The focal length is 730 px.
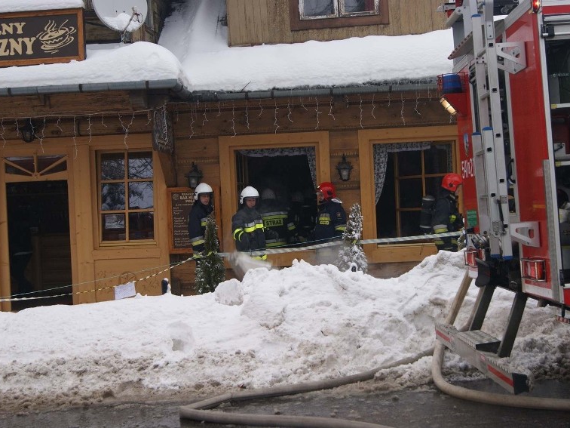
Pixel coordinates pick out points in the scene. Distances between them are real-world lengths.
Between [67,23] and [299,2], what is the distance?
3734 mm

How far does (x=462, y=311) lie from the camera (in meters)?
6.79

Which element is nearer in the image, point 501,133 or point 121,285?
point 501,133

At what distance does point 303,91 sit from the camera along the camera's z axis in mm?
10755

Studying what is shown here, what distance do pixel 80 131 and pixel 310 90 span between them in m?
3.90

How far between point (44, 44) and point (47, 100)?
0.82m

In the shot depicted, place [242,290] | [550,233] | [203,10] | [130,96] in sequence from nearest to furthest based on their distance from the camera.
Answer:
1. [550,233]
2. [242,290]
3. [130,96]
4. [203,10]

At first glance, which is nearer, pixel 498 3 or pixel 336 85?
pixel 498 3

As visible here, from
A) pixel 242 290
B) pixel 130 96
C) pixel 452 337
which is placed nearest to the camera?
pixel 452 337

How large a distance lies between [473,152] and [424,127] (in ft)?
21.2

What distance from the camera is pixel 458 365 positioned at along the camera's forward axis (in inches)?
235

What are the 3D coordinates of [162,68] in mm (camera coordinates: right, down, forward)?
(-1697, -2016, 10129)

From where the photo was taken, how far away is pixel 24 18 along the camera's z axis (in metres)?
10.8

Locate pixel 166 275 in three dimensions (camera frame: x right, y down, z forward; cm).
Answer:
(-189, 99, 1166)

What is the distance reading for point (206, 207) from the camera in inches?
444

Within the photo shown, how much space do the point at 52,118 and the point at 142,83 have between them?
2570 mm

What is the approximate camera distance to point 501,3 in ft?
20.4

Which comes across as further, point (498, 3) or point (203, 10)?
point (203, 10)

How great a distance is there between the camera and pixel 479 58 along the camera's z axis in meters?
5.03

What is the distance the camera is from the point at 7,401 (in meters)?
5.89

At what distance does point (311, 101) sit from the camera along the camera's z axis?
1154 cm

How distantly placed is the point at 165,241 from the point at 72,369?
5.52m

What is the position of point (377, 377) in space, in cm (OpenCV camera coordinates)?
(74, 131, 583)
